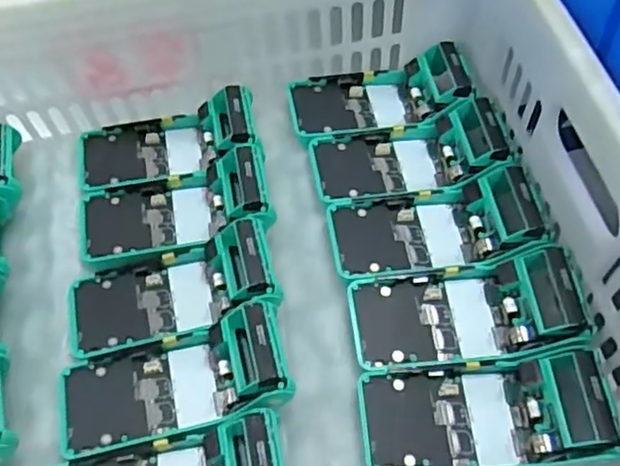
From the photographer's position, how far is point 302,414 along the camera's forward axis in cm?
45.3

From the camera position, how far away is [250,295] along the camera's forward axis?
18.09 inches

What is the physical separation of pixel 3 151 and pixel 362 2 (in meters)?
0.351

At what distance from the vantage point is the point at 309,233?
0.524 m

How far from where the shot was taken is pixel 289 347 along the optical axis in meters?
0.480

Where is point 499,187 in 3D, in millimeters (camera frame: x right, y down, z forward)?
(160, -38, 506)

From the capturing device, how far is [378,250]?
495 mm

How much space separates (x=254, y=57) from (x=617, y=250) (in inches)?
13.67

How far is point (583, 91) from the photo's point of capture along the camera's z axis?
1.296 feet

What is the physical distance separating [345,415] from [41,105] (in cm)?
39.6

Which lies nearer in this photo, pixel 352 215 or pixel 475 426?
pixel 475 426

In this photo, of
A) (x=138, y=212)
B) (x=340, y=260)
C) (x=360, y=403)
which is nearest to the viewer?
(x=360, y=403)

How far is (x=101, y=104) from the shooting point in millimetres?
564

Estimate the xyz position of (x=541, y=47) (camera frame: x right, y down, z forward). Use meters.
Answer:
(0.171, -0.137, 0.441)

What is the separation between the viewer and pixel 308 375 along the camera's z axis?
0.465m

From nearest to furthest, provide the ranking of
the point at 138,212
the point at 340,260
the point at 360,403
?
the point at 360,403, the point at 340,260, the point at 138,212

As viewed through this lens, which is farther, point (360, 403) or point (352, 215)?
point (352, 215)

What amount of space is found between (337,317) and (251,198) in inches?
4.88

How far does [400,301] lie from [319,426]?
4.50 inches

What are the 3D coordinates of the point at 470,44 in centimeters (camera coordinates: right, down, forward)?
(14.9, -17.5, 55.6)

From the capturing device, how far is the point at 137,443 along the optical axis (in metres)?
0.435

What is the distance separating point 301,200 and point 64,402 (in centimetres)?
25.4
